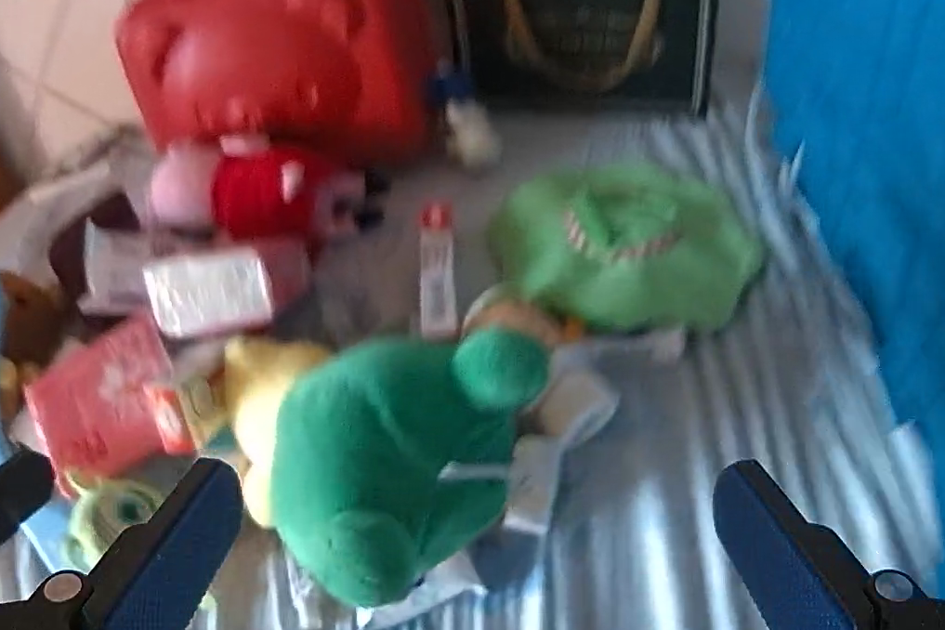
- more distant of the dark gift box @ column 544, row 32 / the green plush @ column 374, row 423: The dark gift box
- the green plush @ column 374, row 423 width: 10.2 cm
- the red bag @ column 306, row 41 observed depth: 42.3 cm
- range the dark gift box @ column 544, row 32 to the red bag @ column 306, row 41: 23.8 cm
